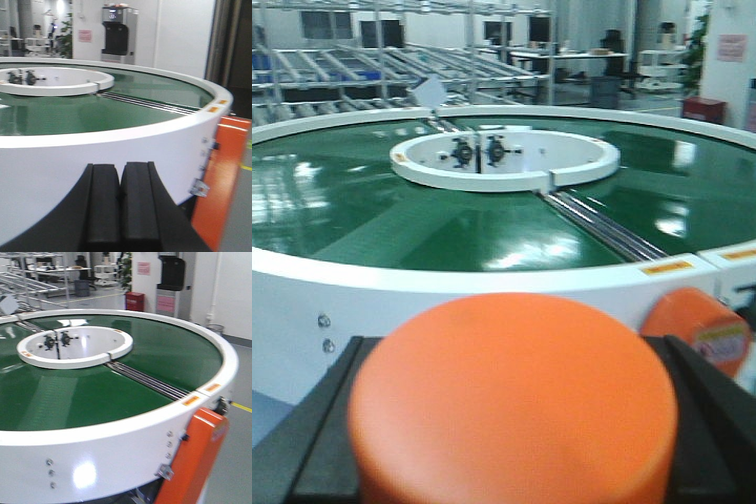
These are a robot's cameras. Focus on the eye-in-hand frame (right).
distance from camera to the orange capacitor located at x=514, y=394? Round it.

8cm

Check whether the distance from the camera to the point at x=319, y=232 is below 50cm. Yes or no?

No

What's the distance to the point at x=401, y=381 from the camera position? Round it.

9cm

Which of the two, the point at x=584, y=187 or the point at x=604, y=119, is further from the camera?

The point at x=604, y=119

